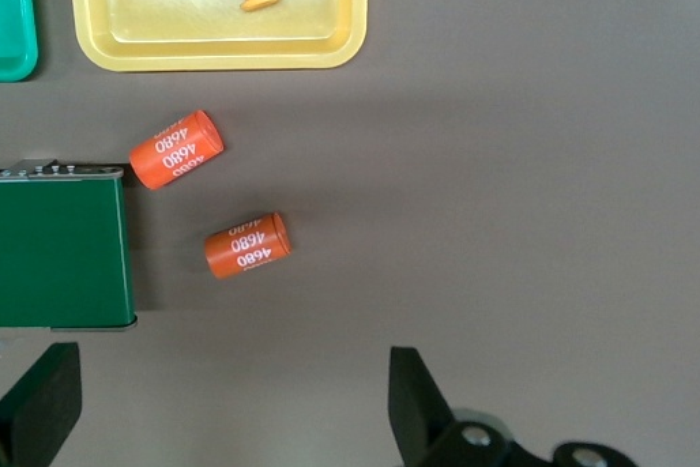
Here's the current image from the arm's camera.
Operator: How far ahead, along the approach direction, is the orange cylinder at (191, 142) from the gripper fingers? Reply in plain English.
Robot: The orange cylinder at (191, 142) lies ahead of the gripper tips, along the gripper axis, by 34.0 cm.
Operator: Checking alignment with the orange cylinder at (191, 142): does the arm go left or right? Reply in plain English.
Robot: The lateral correction needed for the orange cylinder at (191, 142) is to the left.
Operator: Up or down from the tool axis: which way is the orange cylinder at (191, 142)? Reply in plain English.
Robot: For pointing at the orange cylinder at (191, 142), the required vertical shift in gripper coordinates is up.
